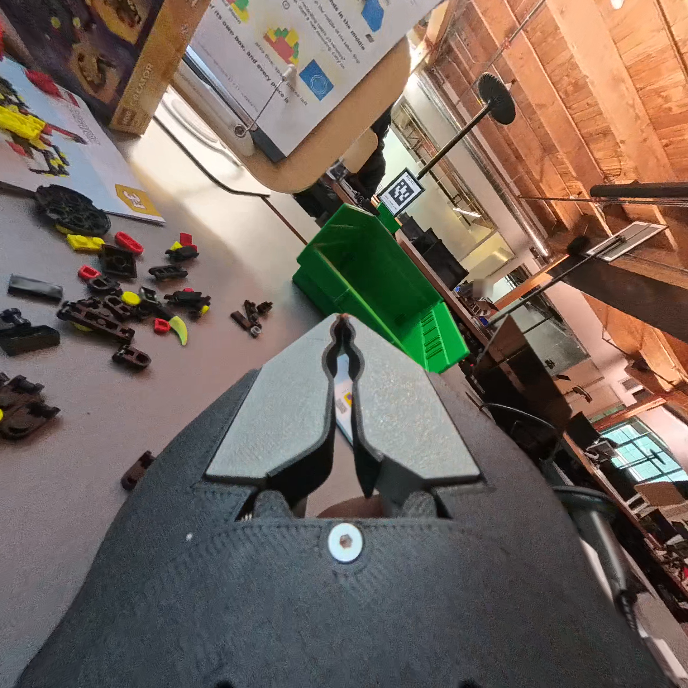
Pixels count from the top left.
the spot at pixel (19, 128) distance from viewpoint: 6 in.
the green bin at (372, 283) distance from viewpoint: 23 in.
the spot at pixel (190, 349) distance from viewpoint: 7 in.
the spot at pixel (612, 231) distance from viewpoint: 183 in.
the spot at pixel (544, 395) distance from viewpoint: 29 in.
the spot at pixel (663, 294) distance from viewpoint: 156 in.
